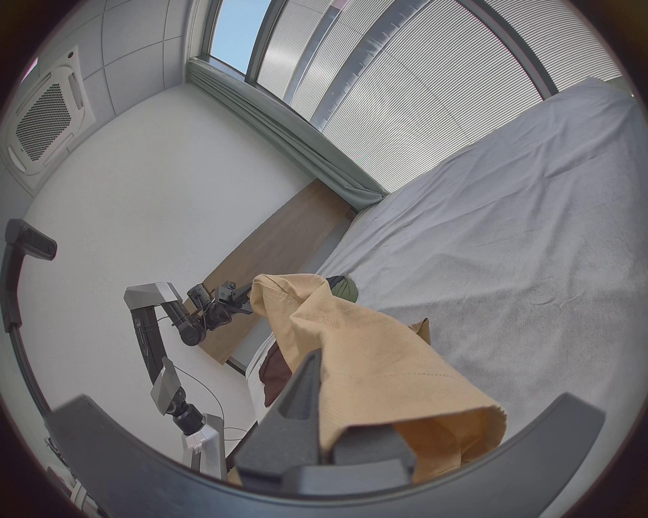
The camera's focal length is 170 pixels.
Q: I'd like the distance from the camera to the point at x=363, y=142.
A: 1084 mm
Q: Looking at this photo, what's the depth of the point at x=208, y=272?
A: 940 mm
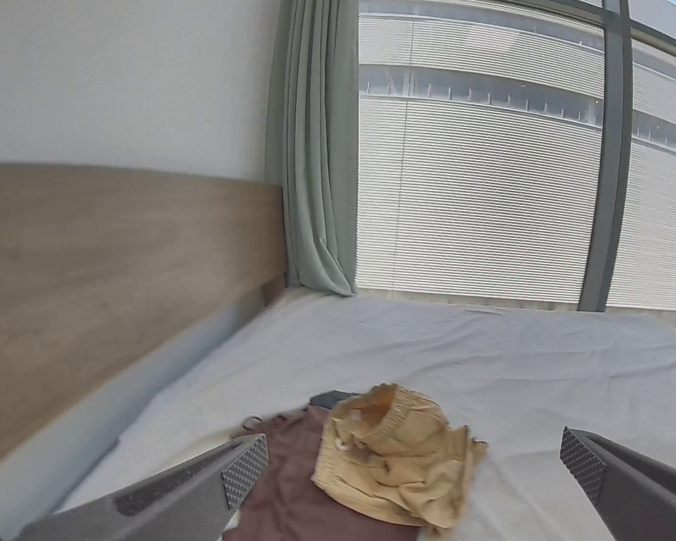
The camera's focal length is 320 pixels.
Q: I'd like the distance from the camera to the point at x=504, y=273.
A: 1454 mm
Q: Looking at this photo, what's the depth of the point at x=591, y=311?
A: 1319 mm
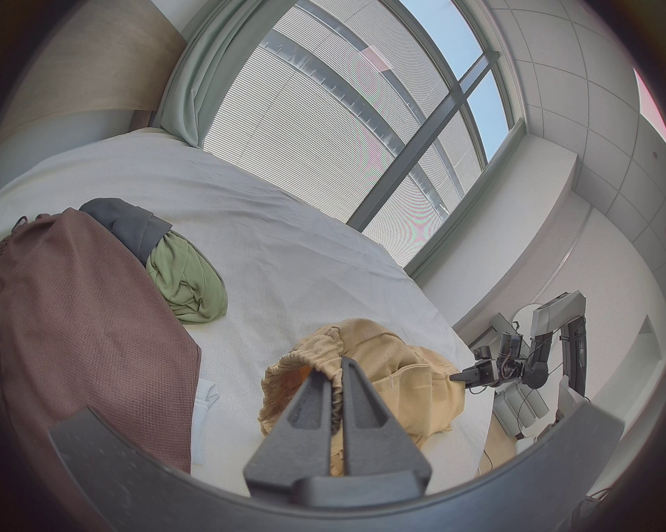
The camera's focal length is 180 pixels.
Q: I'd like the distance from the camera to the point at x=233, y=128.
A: 777 mm
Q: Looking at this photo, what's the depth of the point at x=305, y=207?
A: 1020 mm
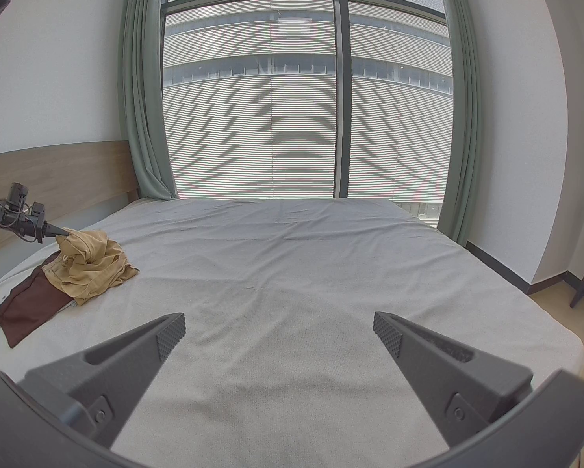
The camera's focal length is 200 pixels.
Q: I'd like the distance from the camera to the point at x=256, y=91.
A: 1252 mm
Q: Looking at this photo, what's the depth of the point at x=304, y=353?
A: 369 mm
